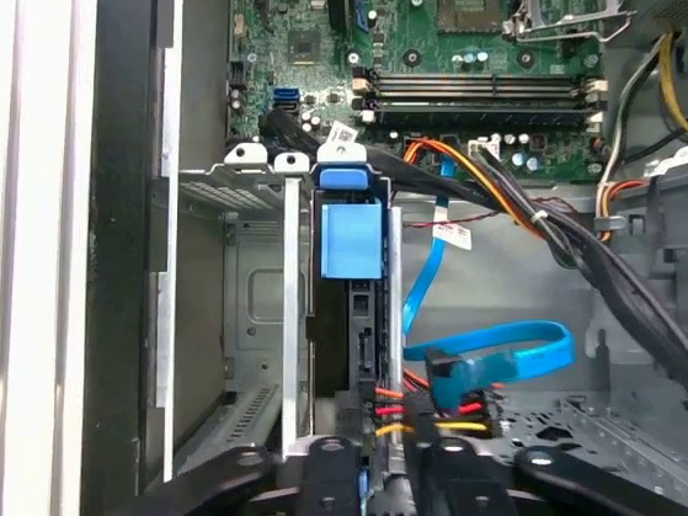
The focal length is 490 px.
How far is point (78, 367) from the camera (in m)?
0.327
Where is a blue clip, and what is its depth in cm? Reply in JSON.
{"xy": [454, 374], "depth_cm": 18.1}
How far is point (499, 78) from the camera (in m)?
0.313
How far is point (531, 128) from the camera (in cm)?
31.3
